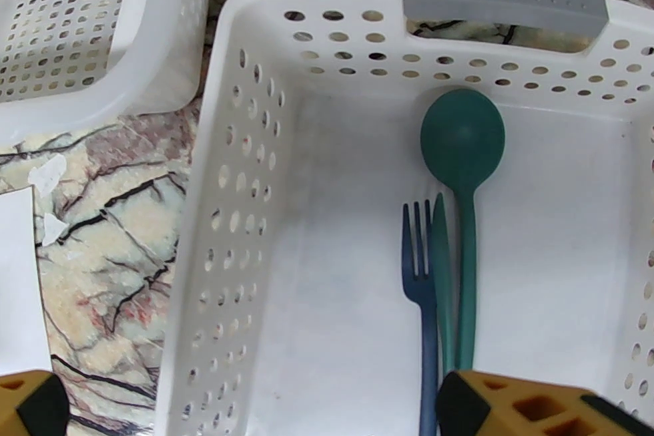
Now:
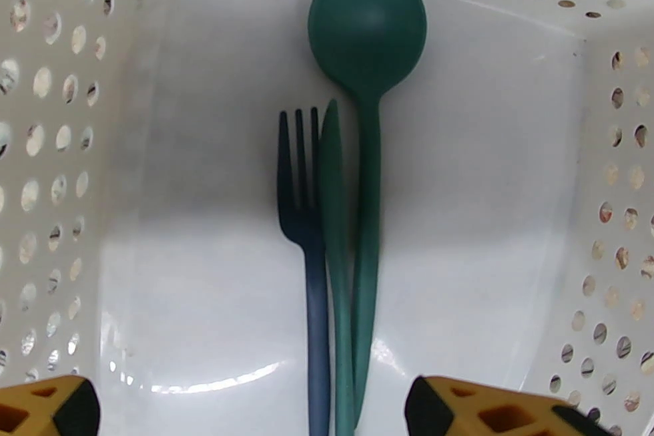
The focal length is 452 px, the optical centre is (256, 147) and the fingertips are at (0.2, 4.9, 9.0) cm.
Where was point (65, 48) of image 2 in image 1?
[253, 159]
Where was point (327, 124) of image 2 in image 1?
[436, 212]
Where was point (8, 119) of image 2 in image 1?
[222, 206]
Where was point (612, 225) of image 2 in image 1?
out of view
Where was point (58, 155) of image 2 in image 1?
[245, 237]
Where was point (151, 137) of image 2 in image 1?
[307, 227]
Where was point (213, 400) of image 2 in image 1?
out of view
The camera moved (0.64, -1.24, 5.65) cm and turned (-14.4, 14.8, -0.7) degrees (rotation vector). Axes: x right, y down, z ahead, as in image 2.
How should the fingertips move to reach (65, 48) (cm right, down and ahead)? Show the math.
Match in image 1: (253, 159)
Lens distortion: too large to triangulate
Depth ≈ 11.7 cm
Right of the camera ≈ -5.4 cm
Down from the camera ≈ -2.8 cm
From the fingertips = (right, down, depth) - fingertips = (-5.4, -2.8, 11.7) - (0.2, 4.9, 9.0) = (-5.6, -7.7, 2.7) cm
Between the fingers? no
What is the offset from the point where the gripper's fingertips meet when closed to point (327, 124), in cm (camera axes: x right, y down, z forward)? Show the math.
Match in image 1: (436, 212)
Lens distortion: too large to triangulate
Depth ≈ 14.9 cm
Right of the camera = (x - centre x) × depth / focal length = (327 - 256) × 14.9 / 452 = 2.3 cm
Down from the camera = (y - centre y) × depth / focal length = (124 - 147) × 14.9 / 452 = -0.8 cm
From the fingertips = (right, down, depth) - fingertips = (2.3, -0.8, 14.9) - (0.2, 4.9, 9.0) = (2.1, -5.7, 5.9) cm
Between the fingers? no
